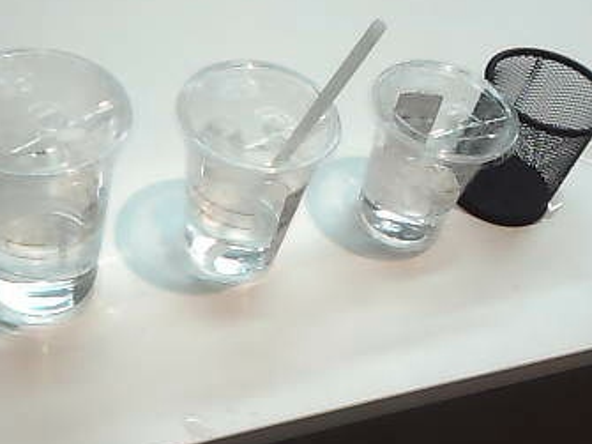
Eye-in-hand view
**Question:** Work out how far the spot at pixel (227, 413) is from the camera's viewpoint.
**Answer:** roughly 46.9 cm

**Question:** Now find how far the spot at pixel (39, 266) is from the spot at pixel (43, 4).
**Answer:** roughly 34.1 cm

**Question:** distance camera the spot at pixel (189, 296)
**Answer:** roughly 51.8 cm

**Question:** When you look at this picture and think about how far things are from the camera, which would you say is nearer, the spot at pixel (43, 4) or the spot at pixel (39, 266)?
**Answer:** the spot at pixel (39, 266)

**Question:** closest to cam between the spot at pixel (91, 114) and the spot at pixel (36, 39)?
**Answer:** the spot at pixel (91, 114)

**Question:** Where along the depth axis is the spot at pixel (555, 13), counting from the camera?
**Answer:** roughly 83.9 cm

